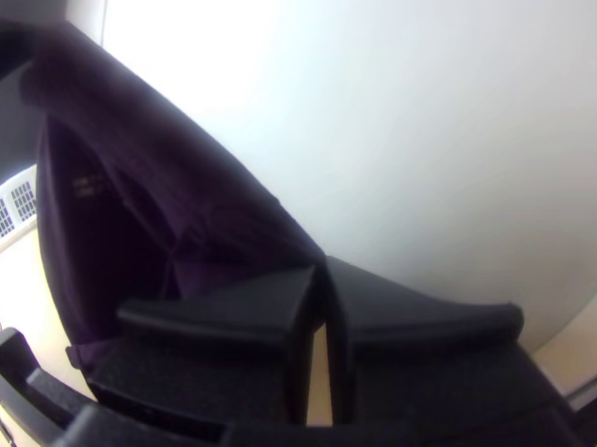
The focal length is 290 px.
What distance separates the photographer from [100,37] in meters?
0.688

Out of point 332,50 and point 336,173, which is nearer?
point 332,50

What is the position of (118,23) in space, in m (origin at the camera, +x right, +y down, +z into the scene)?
(-0.635, -0.636, 0.633)

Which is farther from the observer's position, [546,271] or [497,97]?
[546,271]

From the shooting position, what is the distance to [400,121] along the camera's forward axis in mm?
468

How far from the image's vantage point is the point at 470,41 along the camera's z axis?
1.123ft

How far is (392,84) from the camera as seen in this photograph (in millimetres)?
439

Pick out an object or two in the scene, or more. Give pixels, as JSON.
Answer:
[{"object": "possible white basket", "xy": [9, 234]}]

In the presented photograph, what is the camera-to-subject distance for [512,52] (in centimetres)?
31.7

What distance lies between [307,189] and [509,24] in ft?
1.773

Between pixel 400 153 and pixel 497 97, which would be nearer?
pixel 497 97

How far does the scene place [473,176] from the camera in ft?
1.523

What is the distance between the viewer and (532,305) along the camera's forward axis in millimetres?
553

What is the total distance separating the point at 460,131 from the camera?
43.2 centimetres

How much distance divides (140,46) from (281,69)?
0.506 meters

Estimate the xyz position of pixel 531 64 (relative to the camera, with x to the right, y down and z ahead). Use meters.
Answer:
(0.403, -0.266, 0.308)

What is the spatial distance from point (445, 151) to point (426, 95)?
111 mm

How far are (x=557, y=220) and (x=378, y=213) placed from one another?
1.372 feet
